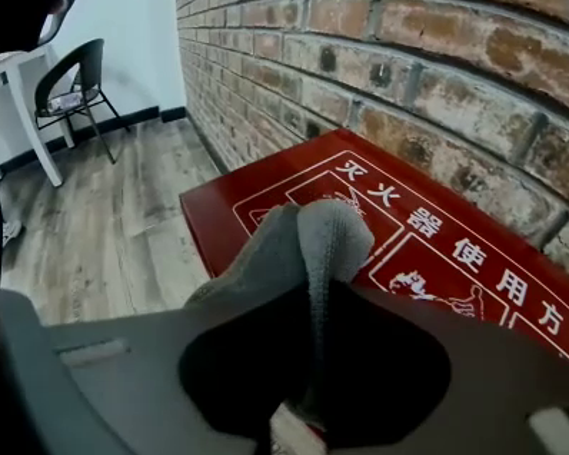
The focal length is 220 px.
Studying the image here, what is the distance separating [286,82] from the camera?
315mm

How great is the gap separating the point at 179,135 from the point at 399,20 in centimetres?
150.3

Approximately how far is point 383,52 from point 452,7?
8.2cm

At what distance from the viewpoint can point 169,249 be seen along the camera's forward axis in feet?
2.532

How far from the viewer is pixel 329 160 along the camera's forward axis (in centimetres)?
18.8

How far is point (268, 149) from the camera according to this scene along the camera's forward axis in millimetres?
494

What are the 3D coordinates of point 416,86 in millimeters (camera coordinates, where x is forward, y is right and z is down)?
(148, 122, -129)

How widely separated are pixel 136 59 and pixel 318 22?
64.16 inches

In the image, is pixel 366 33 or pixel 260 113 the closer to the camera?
pixel 366 33

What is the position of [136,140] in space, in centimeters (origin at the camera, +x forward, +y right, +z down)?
(128.7, -103.3, -53.2)

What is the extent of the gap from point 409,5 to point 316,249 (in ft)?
0.738

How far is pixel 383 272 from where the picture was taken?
0.121 m

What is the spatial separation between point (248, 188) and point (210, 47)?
0.725 metres

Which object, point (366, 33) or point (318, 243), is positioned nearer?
point (318, 243)

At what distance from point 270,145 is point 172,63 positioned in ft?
4.559

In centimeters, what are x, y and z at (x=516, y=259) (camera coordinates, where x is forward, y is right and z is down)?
(10.5, 16.4, 3.4)

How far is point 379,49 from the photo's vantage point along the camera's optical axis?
15.7 cm

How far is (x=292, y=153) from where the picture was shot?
0.199m

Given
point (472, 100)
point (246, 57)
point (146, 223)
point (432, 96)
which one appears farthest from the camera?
point (146, 223)

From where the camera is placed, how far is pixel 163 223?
84.3 centimetres

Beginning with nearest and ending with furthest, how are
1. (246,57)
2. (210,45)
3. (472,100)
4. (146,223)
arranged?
(472,100) < (246,57) < (210,45) < (146,223)

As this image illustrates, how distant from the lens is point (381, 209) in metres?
0.148

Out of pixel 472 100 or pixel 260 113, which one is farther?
pixel 260 113
